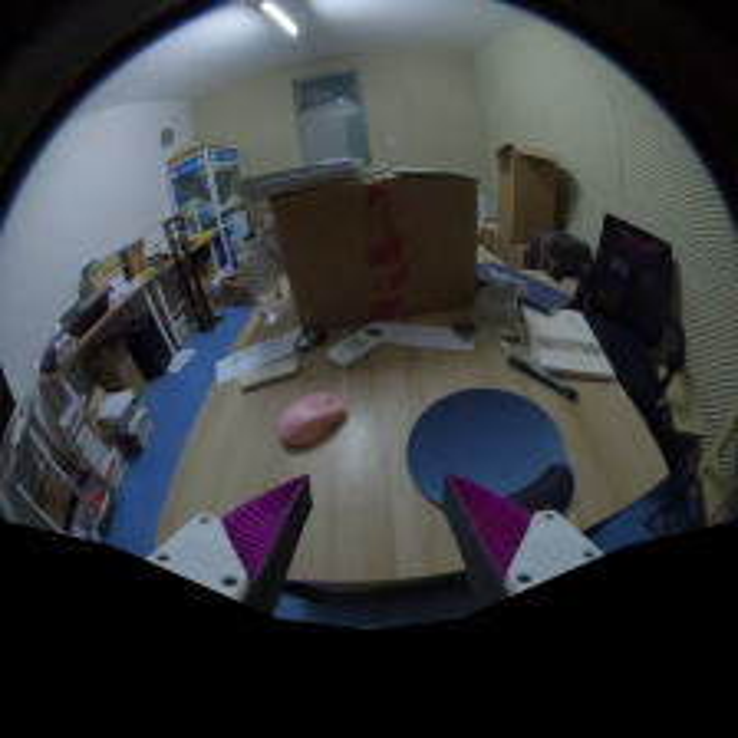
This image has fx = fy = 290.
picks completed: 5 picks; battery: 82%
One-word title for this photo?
Workspace
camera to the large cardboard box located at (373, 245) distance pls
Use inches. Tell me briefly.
I'd say 20.9 inches.
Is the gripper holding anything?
No, the gripper is open and empty.
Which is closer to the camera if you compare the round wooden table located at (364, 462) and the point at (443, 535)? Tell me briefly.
The point at (443, 535), it seems.
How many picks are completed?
5 picks have been completed.
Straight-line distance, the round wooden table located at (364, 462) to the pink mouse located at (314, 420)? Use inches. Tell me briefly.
It's about 3.6 inches.
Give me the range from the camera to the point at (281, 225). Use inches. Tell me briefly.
Roughly 18.9 inches.
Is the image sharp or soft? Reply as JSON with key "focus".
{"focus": "soft"}
